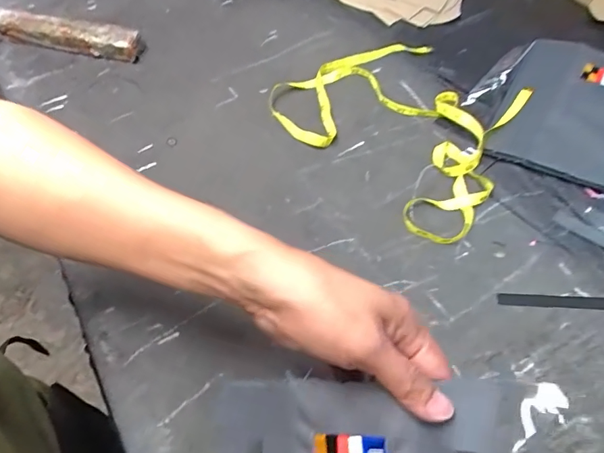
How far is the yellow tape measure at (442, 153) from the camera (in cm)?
53.4
